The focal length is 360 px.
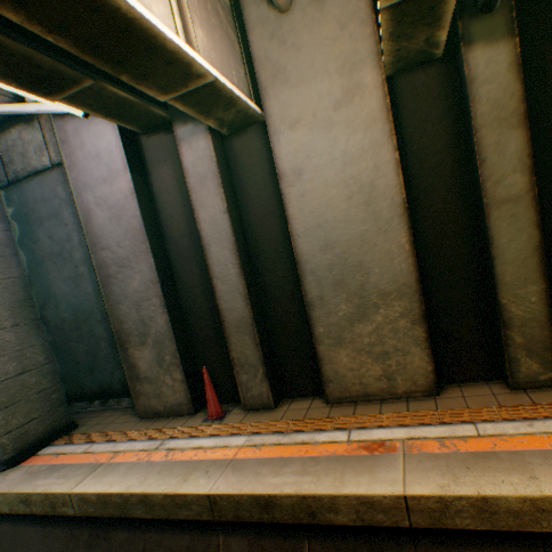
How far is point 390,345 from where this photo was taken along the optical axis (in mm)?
4836

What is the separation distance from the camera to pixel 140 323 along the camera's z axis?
6050 millimetres

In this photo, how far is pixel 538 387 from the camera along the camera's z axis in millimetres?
4321

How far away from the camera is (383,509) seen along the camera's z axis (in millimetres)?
3127

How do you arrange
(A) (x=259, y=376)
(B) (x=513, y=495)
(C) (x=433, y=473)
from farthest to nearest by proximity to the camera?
1. (A) (x=259, y=376)
2. (C) (x=433, y=473)
3. (B) (x=513, y=495)

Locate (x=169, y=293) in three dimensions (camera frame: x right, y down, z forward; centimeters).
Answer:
(-174, 31, 600)

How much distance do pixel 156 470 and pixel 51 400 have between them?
125 inches

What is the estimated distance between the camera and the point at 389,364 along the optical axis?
4866 mm

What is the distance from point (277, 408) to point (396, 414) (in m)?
1.82

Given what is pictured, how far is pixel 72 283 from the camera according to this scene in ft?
24.7

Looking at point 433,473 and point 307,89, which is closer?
point 433,473

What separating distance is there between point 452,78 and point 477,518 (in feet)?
15.6

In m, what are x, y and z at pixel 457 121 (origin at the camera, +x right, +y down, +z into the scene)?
(2.24, -1.87, 4.65)

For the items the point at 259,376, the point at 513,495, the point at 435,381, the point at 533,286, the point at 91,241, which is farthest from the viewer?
the point at 91,241

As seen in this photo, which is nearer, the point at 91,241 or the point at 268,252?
the point at 268,252

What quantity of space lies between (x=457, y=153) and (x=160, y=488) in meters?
5.38

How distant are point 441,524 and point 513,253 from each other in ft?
9.98

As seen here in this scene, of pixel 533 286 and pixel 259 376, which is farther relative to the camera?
pixel 259 376

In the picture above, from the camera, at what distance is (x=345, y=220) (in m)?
4.85

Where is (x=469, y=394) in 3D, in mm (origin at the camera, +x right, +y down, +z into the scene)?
(2502, 1535, 4569)

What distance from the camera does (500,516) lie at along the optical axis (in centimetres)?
282

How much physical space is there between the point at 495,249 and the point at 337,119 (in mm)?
2488

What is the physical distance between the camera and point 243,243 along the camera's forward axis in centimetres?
561
